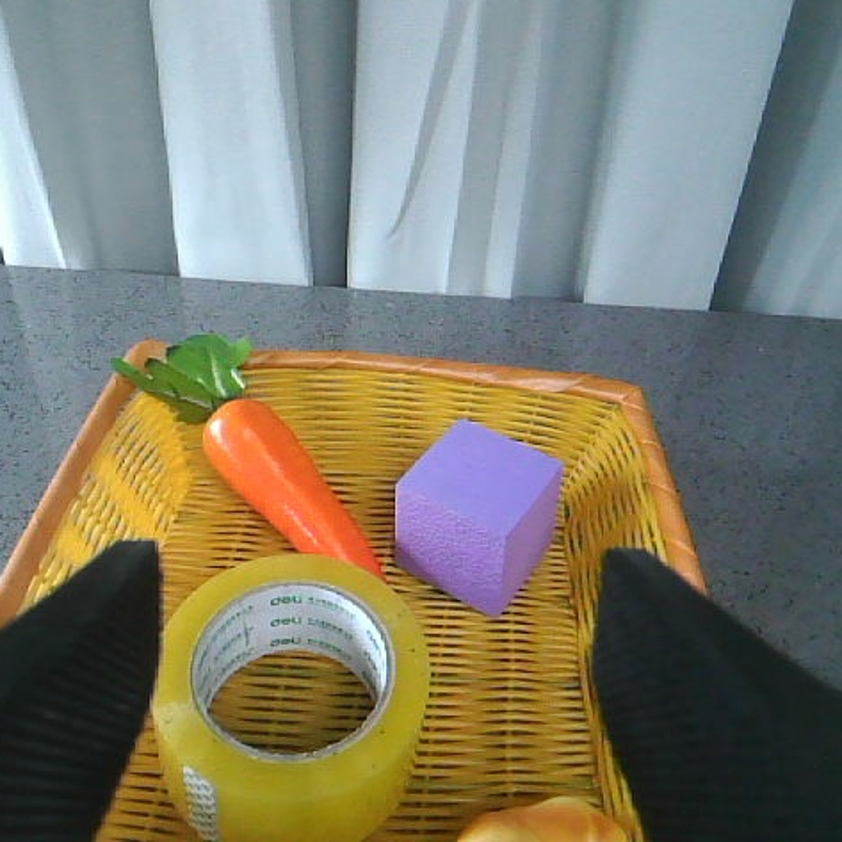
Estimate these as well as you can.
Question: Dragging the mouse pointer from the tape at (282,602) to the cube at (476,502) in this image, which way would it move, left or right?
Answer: right

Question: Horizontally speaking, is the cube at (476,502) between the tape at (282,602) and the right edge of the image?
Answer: yes

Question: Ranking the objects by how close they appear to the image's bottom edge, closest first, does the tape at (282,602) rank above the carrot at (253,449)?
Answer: yes

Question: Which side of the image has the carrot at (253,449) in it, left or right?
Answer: left

